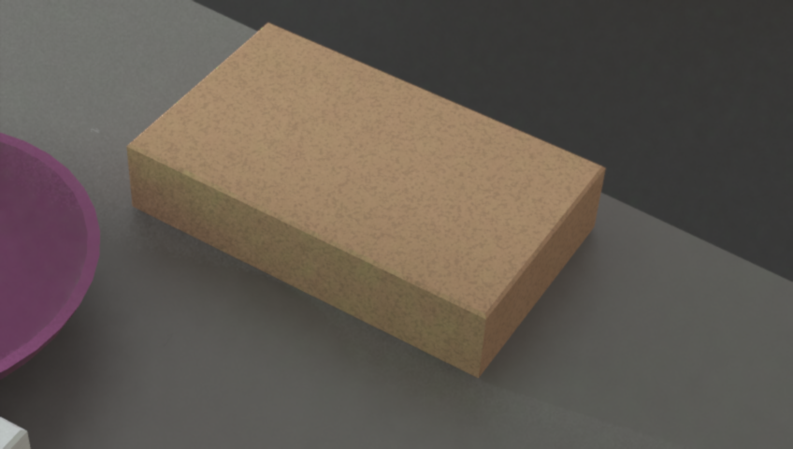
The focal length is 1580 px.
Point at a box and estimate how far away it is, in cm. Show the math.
Position in the image: (368, 194)
Edge pixels: (183, 96), (554, 279)
Span in pixels = sqrt((554 - 183)^2 + (279 - 96)^2) = 414 px
Real span ≈ 10.8 cm
Depth = focal length * real span / span in pixels = 1580 * 10.8 / 414 = 41.2 cm
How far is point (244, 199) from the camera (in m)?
0.388
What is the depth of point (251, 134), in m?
0.405
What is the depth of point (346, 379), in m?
0.379
